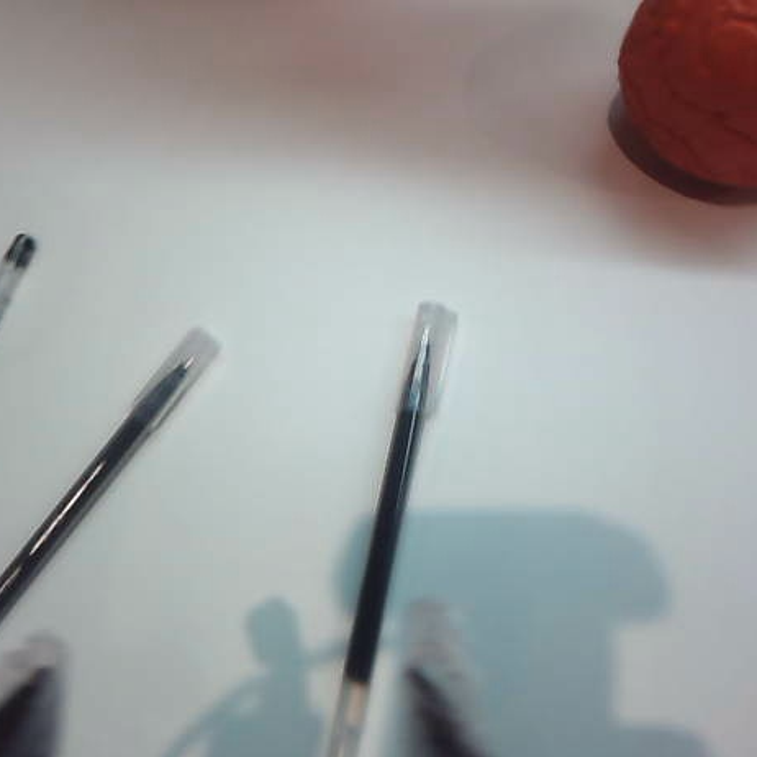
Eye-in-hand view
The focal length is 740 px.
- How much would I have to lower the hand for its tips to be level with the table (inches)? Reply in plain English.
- To bring its tips level with the table, the hand must descend 4.7 inches.
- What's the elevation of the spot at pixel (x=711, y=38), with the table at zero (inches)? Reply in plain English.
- Relative to the table, the height of the spot at pixel (x=711, y=38) is 2.3 inches.
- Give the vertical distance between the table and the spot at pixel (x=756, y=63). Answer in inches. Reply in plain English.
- Measured up from the table, the spot at pixel (x=756, y=63) is at 2.2 inches.
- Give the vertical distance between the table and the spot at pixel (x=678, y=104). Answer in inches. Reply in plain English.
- Relative to the table, the height of the spot at pixel (x=678, y=104) is 1.6 inches.
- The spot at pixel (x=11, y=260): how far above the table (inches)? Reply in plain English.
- Measured up from the table, the spot at pixel (x=11, y=260) is at 0.0 inches.
